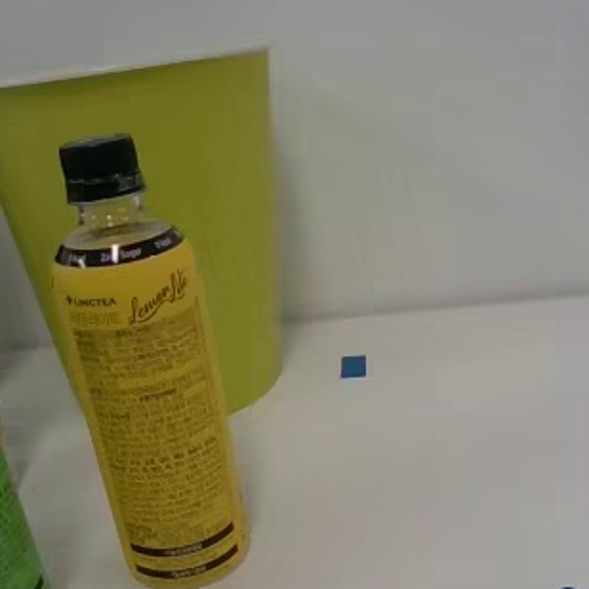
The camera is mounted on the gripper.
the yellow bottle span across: 6 centimeters
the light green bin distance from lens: 42 centimeters
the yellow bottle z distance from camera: 31 centimeters
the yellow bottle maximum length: 21 centimeters
